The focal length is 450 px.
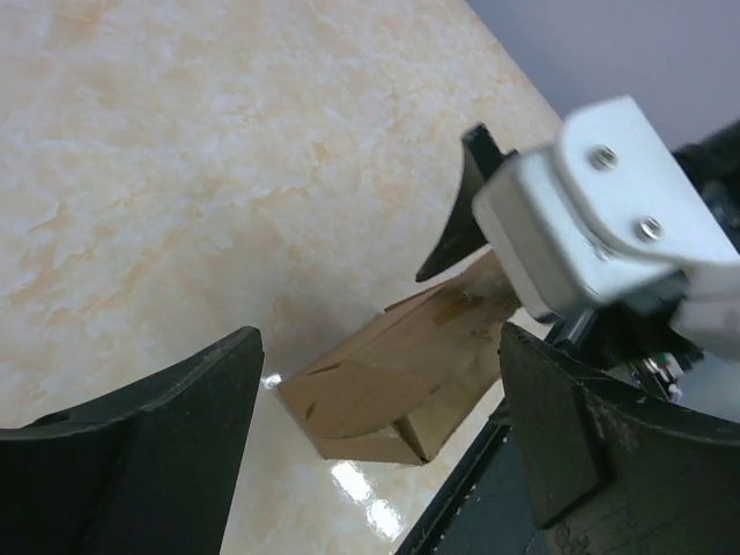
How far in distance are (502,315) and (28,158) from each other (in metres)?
0.31

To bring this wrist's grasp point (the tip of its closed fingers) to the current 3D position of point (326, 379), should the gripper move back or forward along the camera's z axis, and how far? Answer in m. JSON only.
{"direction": "forward", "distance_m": 0.099}

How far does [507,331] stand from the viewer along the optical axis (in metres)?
0.14

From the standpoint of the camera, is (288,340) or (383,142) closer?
(288,340)

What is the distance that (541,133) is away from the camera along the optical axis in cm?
62.8

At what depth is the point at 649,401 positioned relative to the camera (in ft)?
0.28

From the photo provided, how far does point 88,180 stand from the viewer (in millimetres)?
299

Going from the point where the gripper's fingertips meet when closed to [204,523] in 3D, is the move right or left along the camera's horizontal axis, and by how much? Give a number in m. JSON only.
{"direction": "left", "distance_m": 0.040}

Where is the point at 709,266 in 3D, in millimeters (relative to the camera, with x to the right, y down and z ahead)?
(75, -3, 101)

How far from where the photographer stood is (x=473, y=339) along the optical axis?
0.21 metres

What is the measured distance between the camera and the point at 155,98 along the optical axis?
34.9 cm

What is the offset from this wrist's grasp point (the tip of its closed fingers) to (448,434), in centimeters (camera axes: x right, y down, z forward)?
(3.7, 6.2, 8.6)

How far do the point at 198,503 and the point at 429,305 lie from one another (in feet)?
0.59

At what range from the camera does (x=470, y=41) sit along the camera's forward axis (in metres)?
0.63

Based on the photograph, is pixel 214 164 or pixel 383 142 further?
pixel 383 142

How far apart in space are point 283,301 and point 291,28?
0.988 ft

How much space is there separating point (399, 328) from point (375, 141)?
263 millimetres

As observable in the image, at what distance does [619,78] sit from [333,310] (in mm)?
583

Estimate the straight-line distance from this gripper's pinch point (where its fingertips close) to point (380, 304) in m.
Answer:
0.23

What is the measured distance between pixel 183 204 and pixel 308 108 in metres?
0.16

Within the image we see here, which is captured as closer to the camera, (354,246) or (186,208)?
(186,208)

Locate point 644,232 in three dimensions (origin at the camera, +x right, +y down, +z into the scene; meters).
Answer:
(0.059, -0.010, 0.098)

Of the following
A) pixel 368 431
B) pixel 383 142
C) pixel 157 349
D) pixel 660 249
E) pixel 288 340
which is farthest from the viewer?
pixel 383 142

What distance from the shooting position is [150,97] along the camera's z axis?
1.140ft

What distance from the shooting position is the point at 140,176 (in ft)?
1.04

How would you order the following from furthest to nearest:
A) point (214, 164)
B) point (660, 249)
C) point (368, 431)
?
point (214, 164)
point (368, 431)
point (660, 249)

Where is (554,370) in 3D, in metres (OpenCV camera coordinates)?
(0.040, 0.021, 0.101)
